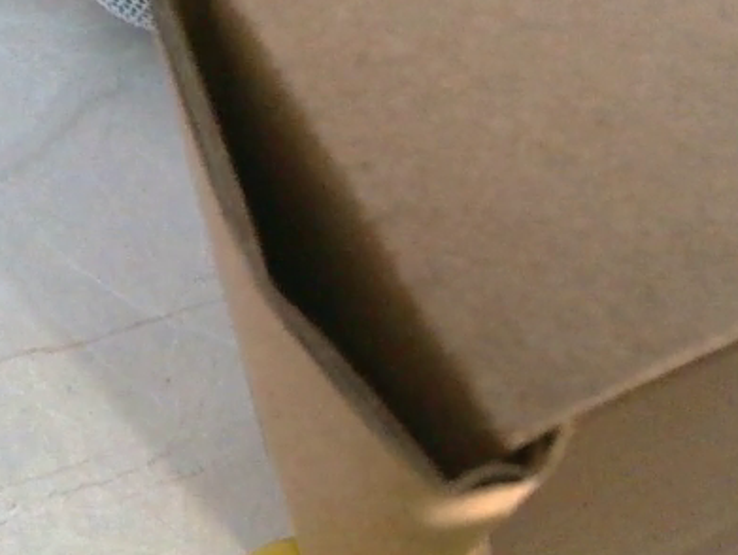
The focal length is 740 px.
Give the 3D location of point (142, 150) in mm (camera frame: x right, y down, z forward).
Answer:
(-57, -32, 186)

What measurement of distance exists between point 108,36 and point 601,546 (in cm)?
17.8

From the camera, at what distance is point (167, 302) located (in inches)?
6.81

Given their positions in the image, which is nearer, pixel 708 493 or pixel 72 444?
pixel 72 444

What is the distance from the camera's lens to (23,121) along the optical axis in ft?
0.590

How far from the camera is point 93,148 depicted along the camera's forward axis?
18.2 centimetres

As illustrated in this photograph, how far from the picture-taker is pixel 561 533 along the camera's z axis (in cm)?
17.3

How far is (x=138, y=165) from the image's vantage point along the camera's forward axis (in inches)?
7.23

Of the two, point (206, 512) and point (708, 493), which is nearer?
point (206, 512)

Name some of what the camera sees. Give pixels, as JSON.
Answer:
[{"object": "paper box", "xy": [604, 136]}]

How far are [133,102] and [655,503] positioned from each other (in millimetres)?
164

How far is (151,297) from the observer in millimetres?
172

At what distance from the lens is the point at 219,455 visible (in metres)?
0.163

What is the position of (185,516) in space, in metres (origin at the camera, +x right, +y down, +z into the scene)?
(-0.040, 0.052, 0.157)

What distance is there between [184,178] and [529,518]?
117 millimetres

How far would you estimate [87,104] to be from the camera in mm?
186

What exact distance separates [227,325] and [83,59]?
3.15 inches
